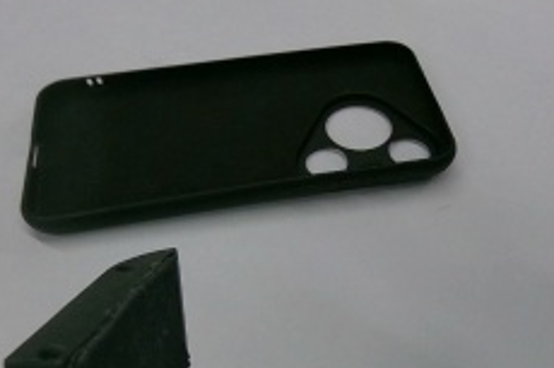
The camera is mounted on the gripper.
So how long's the case @ <232, 135>? Round it.
Answer:
About 17 centimeters.
Along the viewing direction, how far away is the case @ <232, 135>? Round it.
Answer:
Looks like 22 centimeters.
